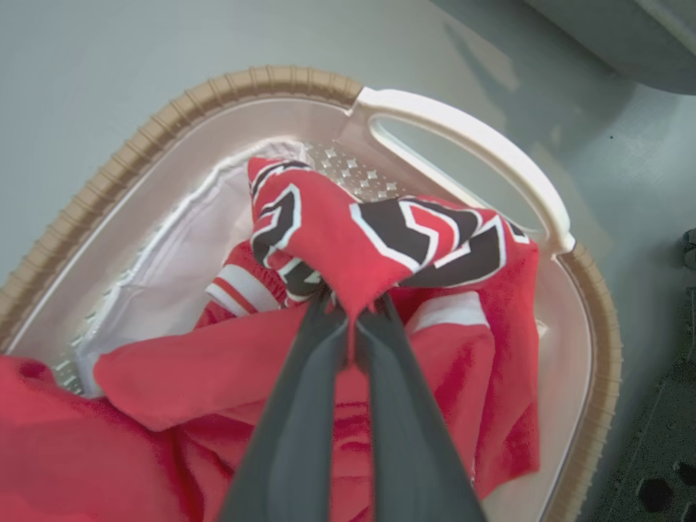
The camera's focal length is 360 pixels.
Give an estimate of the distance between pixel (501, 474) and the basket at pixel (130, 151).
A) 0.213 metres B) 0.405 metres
A)
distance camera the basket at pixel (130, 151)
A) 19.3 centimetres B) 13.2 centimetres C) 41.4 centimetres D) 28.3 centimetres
B)
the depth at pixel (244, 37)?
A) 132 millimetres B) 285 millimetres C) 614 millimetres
B)
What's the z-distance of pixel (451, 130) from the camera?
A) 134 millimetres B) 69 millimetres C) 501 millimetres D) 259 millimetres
A)
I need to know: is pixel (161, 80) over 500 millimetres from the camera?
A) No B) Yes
A)
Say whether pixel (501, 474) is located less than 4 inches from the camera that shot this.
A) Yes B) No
B)
